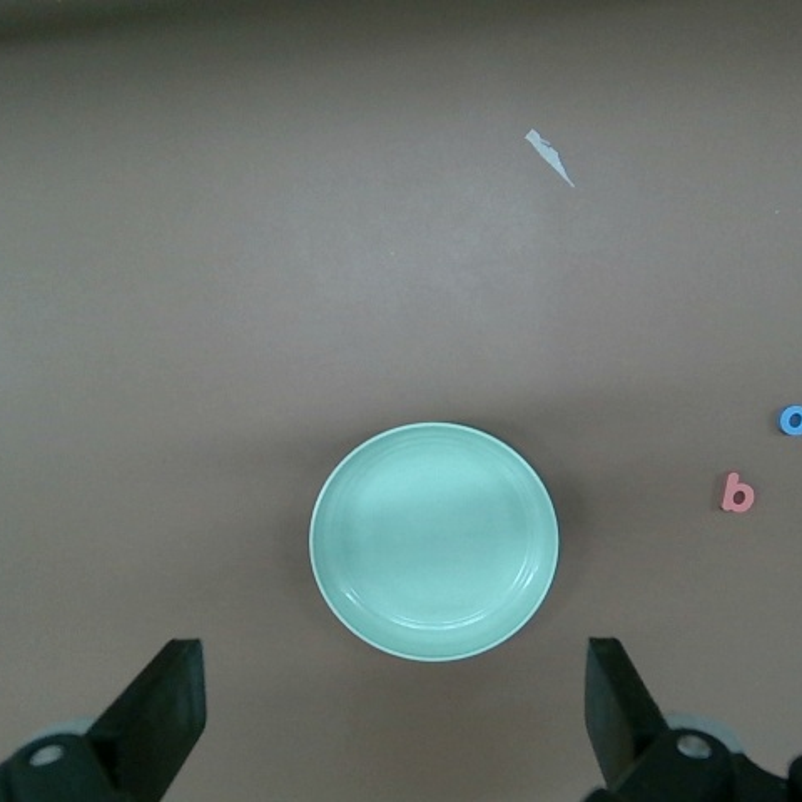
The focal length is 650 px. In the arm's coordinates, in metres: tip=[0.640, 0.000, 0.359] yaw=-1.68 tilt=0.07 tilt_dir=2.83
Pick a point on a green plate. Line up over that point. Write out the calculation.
Green plate: at (435, 530)
Where the gripper would land: (431, 420)
Gap right in the picture: about 0.001 m
Gap up in the picture: about -0.095 m
Picture right, in the arm's axes = (cos(yaw), sin(yaw)) = (cos(-1.68), sin(-1.68)) = (-0.109, -0.994)
Picture up, in the arm's axes = (-sin(yaw), cos(yaw)) = (0.994, -0.109)
Move = gap right * picture right + gap up * picture up = 0.001 * (-0.109, -0.994) + (-0.095) * (0.994, -0.109) = (-0.095, 0.009) m
Goal = tip + move = (0.640, 0.000) + (-0.095, 0.009) = (0.545, 0.009) m
Length of the move = sqrt((-0.095)^2 + 0.009^2) = 0.095 m
Already lined up (within 0.02 m)? 0.095 >= 0.02, so no
